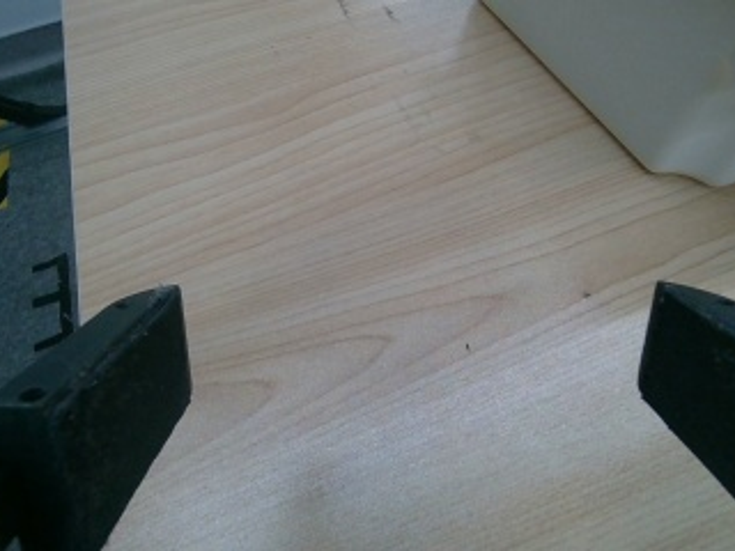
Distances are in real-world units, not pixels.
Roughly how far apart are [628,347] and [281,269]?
12.0 centimetres

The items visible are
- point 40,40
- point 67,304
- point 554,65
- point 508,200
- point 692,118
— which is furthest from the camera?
point 40,40

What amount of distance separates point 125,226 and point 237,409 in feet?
0.31

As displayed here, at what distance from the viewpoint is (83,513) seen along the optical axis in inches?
2.48

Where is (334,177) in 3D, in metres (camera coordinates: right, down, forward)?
(-0.014, -0.040, 0.206)

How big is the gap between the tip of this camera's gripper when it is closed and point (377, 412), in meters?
0.05

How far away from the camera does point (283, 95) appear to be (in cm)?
23.5

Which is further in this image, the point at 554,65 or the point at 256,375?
the point at 554,65

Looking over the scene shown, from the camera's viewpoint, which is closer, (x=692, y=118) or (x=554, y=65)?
(x=692, y=118)

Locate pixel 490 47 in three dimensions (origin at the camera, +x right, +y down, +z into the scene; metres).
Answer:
(0.059, -0.110, 0.240)

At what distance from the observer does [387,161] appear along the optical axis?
208mm

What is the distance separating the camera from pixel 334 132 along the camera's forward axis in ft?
0.72

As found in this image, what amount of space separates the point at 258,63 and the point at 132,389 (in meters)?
0.21

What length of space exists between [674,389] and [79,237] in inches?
8.18

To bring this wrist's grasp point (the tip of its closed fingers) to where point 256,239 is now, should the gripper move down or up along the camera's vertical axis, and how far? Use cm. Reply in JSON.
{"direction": "up", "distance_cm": 2.1}

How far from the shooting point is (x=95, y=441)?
2.57 inches

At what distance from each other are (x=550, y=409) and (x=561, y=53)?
0.15 metres

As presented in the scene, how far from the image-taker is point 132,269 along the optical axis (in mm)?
190

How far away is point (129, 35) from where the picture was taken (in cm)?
27.0

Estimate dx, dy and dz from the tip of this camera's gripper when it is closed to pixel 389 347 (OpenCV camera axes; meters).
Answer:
(-0.001, 0.016, 0.052)

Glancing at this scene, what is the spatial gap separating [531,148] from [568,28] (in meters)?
0.05

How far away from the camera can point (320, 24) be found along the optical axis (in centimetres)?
26.2

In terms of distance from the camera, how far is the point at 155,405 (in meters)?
0.08

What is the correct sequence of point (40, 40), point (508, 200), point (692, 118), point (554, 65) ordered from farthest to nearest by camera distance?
1. point (40, 40)
2. point (554, 65)
3. point (508, 200)
4. point (692, 118)

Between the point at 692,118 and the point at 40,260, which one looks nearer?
the point at 692,118

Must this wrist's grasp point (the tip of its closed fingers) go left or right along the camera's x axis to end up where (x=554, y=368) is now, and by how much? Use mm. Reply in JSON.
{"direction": "right", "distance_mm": 51}

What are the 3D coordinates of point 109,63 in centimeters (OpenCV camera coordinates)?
(-13.6, -11.2, 25.9)
